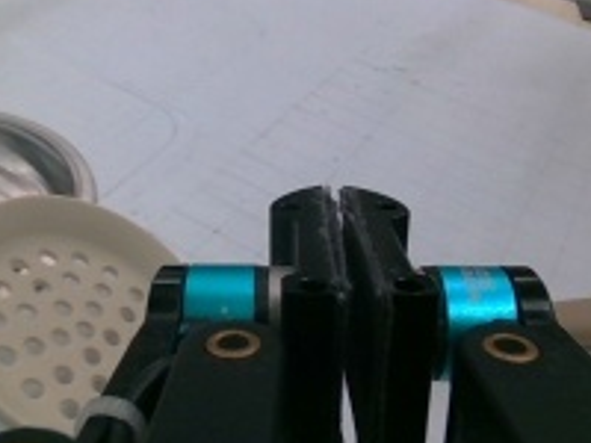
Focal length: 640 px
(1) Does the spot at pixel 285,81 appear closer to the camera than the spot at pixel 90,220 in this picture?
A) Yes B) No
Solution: B)
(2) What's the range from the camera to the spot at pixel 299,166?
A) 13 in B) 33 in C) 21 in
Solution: A)
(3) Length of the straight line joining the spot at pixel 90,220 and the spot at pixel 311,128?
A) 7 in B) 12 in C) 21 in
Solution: A)
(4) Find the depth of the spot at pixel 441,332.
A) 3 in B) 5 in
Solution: A)
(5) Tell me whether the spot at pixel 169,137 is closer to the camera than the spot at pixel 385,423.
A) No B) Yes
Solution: A)
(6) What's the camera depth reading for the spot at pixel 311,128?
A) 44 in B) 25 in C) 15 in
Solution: C)
